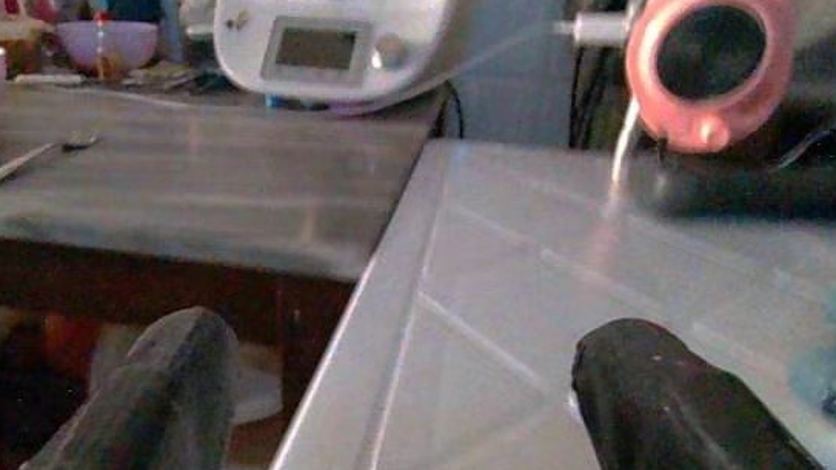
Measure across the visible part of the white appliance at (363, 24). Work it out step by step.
Actual size: about 27.0 cm
Endpoints: (216, 24), (459, 24)
Apparent size = 459 - 216 = 243 px
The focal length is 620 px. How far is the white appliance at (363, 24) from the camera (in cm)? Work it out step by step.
Distance = focal length * actual size / apparent size = 620 * 27.0 / 243 = 68.9 cm
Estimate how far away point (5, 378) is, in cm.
97.7
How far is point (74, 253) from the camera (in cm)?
38.4
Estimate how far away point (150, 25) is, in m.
0.870
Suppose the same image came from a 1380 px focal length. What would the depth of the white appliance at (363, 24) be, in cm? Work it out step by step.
Distance = focal length * actual size / apparent size = 1380 * 27.0 / 243 = 153.3 cm
